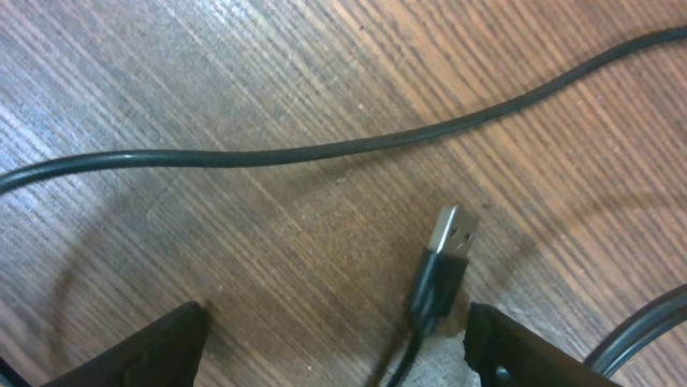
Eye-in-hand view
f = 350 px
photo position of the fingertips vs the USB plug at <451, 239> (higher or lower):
Lower.
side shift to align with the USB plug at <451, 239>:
Right: 3 centimeters.
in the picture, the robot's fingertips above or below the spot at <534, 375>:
Above.
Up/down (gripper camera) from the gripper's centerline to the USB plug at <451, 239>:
Up.
